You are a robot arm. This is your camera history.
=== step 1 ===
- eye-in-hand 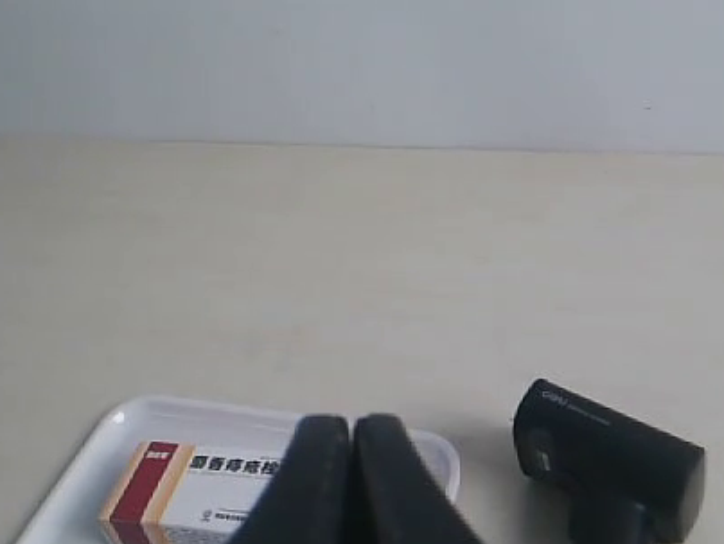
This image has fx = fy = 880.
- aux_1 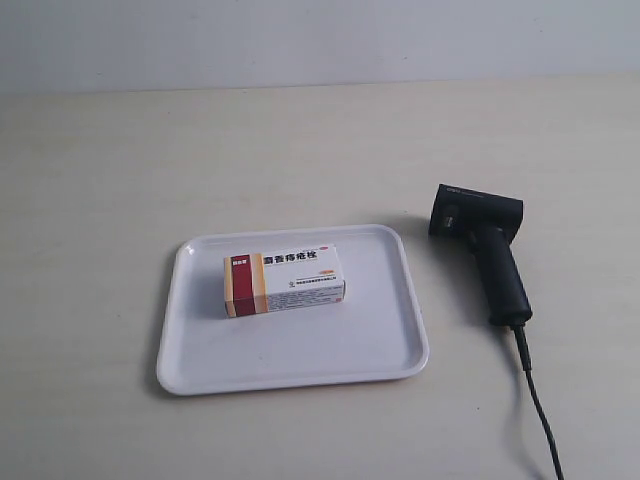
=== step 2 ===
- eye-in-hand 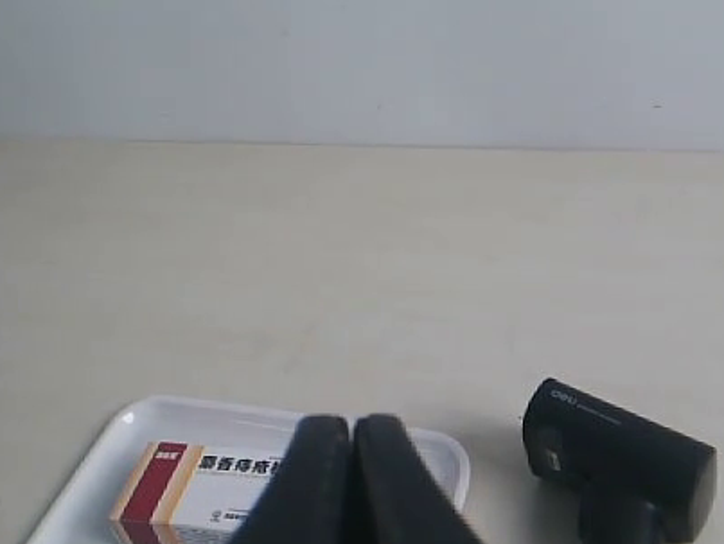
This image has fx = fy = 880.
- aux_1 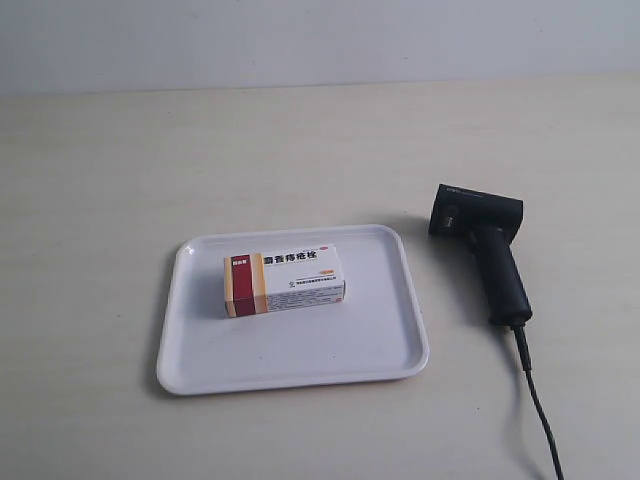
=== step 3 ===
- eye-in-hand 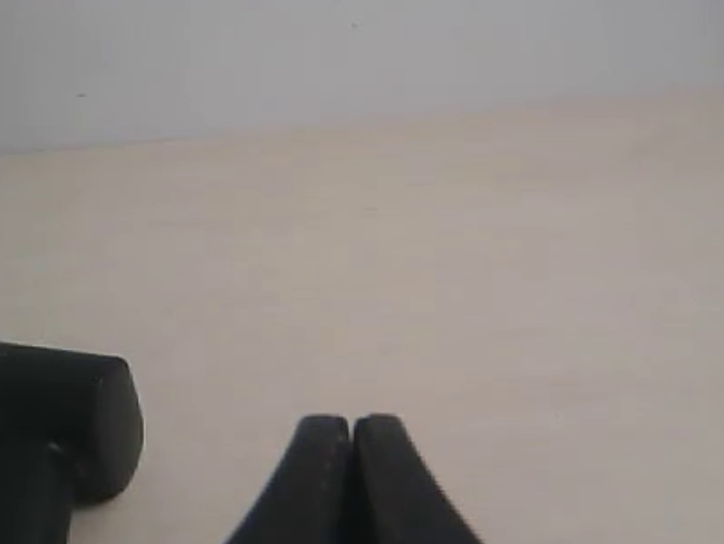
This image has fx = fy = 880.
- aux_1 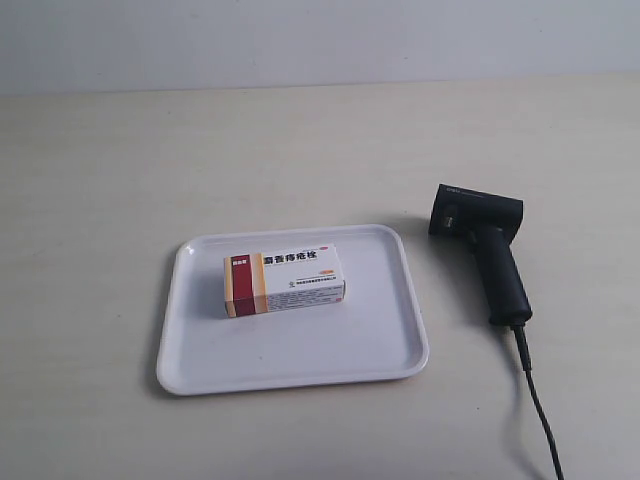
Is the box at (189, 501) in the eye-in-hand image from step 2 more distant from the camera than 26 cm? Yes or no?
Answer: yes
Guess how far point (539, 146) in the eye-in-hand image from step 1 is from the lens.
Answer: Somewhere near 79.0 cm.
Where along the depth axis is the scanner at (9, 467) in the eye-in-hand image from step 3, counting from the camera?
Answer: Roughly 33.3 cm from the viewpoint.
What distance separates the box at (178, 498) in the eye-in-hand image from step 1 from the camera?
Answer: 52.4 cm.
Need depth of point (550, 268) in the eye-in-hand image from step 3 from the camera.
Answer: The camera is 51.4 cm from point (550, 268) in the eye-in-hand image from step 3.
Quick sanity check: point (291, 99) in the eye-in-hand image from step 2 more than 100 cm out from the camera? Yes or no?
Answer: no
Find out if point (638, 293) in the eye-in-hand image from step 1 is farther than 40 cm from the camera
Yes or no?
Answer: yes
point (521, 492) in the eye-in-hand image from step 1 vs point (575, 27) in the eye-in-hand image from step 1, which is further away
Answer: Point (575, 27) in the eye-in-hand image from step 1 is the more distant one.
